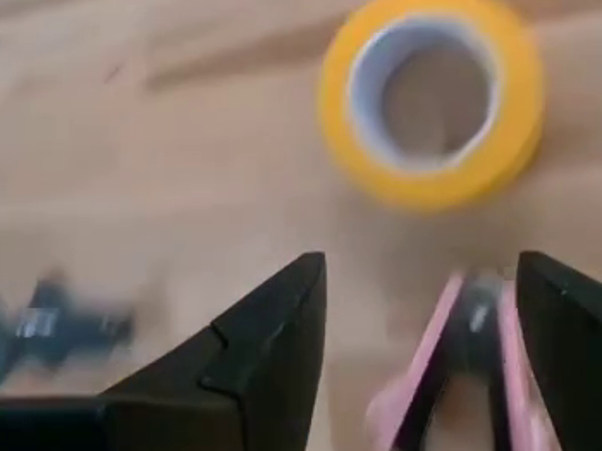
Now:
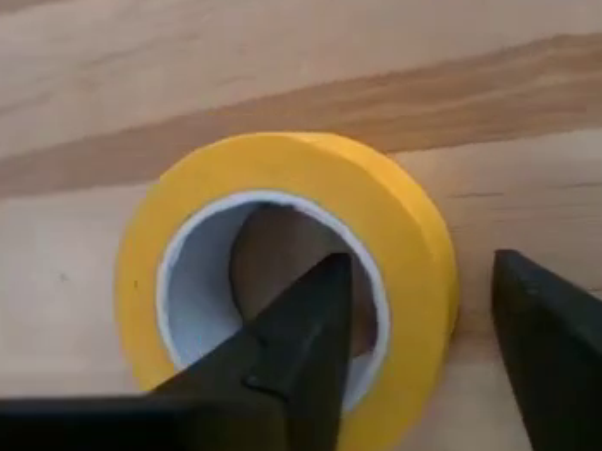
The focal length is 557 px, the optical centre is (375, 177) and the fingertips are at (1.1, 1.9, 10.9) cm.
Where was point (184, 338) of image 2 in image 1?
[363, 126]
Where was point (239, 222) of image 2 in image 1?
[397, 61]
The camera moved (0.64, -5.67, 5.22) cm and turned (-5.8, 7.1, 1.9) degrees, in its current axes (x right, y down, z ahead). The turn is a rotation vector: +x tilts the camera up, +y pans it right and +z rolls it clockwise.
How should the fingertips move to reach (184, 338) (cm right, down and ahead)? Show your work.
Match in image 1: (363, 126)
Lens distortion: small
With the camera's turn undone = (363, 126) rotated by (5.8, -7.1, -1.9) degrees = (290, 69)
Parallax in y = 69 − 338 = -269 px
Pixels from centre = 69 − 177 = -108 px
Depth = (focal length × move down − pixels from centre × move ahead) / parallax = (557 × (-5.67) − (-108) × 5.22) / (-269) = (-3158.19 − (-563.76)) / (-269) = -2594.43 / (-269) = 9.6 cm
Right of the camera = (x − centre x) × depth / focal length = (184 − 375) × 9.6 / 557 = -3.3 cm
Down from the camera = (y − centre y) × depth / focal length = (338 − 177) × 9.6 / 557 = 2.8 cm
Offset = (right, down, depth) − fingertips = (-3.3, 2.8, 9.6) − (1.1, 1.9, 10.9) = (-4.4, 0.9, -1.3) cm
Between the fingers? maybe
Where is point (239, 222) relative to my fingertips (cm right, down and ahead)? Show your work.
Match in image 1: (397, 61)
Lens distortion: small
With the camera's turn undone = (397, 61) rotated by (5.8, -7.1, -1.9) degrees = (323, 1)
Parallax in y = 1 − 222 = -221 px
Pixels from centre = 1 − 177 = -176 px
Depth = (focal length × move down − pixels from centre × move ahead) / parallax = (557 × (-5.67) − (-176) × 5.22) / (-221) = (-3158.19 − (-918.72)) / (-221) = -2239.47 / (-221) = 10.1 cm
Right of the camera = (x − centre x) × depth / focal length = (239 − 375) × 10.1 / 557 = -2.5 cm
Down from the camera = (y − centre y) × depth / focal length = (222 − 177) × 10.1 / 557 = 0.8 cm
Offset = (right, down, depth) − fingertips = (-2.5, 0.8, 10.1) − (1.1, 1.9, 10.9) = (-3.6, -1.1, -0.8) cm
Between the fingers? maybe
